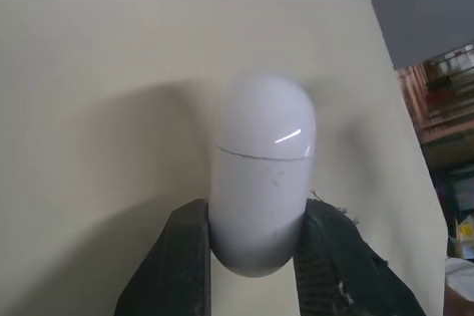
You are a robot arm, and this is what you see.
Could you tell me the width of the white earbud case?
[a] 2.1 cm
[b] 1.0 cm
[c] 8.8 cm
[d] 4.3 cm
Answer: a
Check the length of the white earbud case.
[a] 4.3 cm
[b] 6.7 cm
Answer: a
Please report the distance between the lens and the white earbud case.
[a] 3.5 cm
[b] 7.6 cm
[c] 1.6 cm
Answer: b
